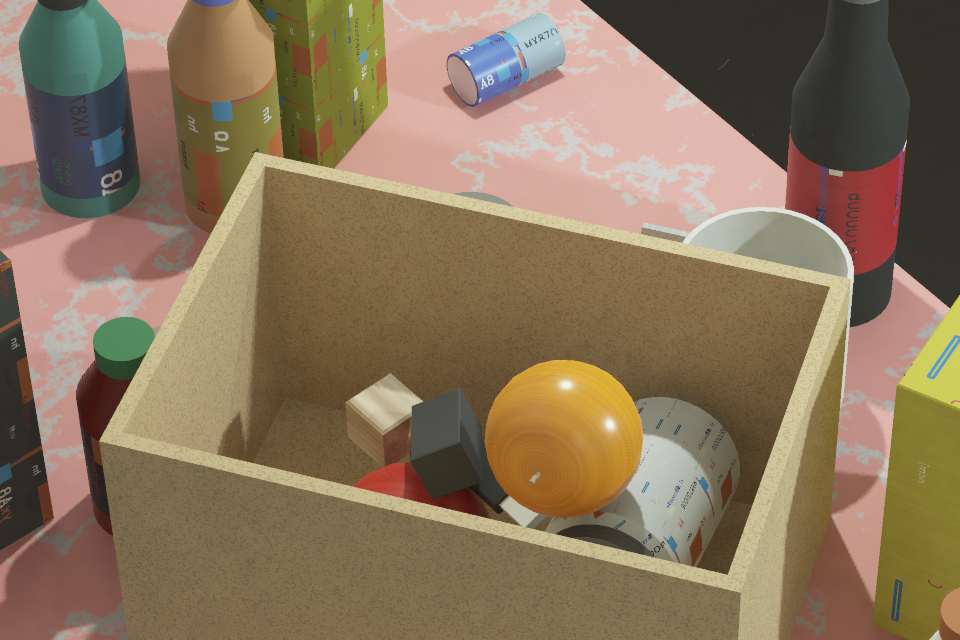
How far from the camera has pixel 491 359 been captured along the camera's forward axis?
1708mm

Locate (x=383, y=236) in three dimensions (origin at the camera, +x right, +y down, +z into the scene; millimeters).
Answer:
(-47, -41, 1670)

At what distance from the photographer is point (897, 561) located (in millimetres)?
1629

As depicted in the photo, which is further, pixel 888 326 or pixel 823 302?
pixel 888 326

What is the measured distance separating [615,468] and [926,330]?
0.324 m

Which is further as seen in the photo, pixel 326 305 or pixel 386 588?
pixel 326 305

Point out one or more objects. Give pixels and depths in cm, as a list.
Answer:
- block (446,444): 160.4 cm

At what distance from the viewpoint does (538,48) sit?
1.933 metres

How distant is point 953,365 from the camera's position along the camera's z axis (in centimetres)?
155.4

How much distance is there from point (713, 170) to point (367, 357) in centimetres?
26.9

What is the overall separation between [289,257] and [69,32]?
19.7 centimetres

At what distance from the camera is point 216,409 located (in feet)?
5.478

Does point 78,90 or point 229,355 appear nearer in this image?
point 229,355

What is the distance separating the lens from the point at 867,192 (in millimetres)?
1742

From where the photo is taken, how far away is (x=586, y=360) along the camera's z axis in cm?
168.6

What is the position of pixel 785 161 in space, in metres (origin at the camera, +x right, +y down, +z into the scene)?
(0.277, -0.144, 3.074)

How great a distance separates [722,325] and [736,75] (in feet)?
5.054

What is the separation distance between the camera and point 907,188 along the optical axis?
119.94 inches
